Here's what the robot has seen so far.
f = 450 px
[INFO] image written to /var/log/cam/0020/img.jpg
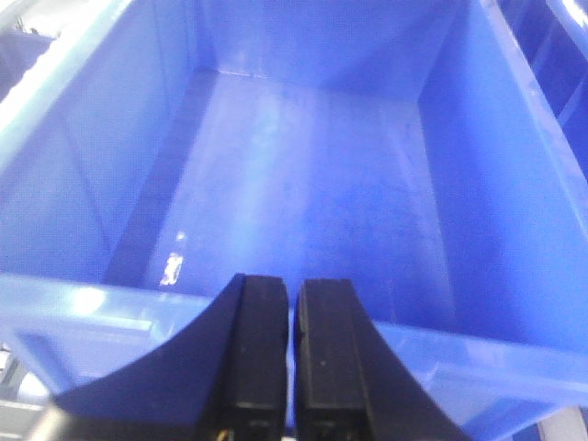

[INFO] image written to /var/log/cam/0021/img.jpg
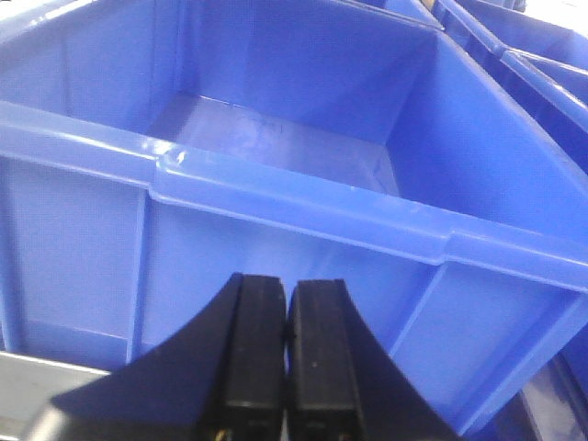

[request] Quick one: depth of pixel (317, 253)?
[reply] 20.4 cm.
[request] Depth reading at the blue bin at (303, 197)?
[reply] 18.1 cm.
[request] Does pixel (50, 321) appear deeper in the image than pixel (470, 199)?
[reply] Nope.
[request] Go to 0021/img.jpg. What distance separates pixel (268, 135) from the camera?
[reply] 59.4 cm.
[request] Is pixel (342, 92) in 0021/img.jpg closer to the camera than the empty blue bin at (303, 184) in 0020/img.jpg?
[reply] Nope.
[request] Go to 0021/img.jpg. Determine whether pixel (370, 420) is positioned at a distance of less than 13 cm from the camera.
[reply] Yep.
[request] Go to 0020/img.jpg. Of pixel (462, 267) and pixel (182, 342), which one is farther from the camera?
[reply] Pixel (462, 267).
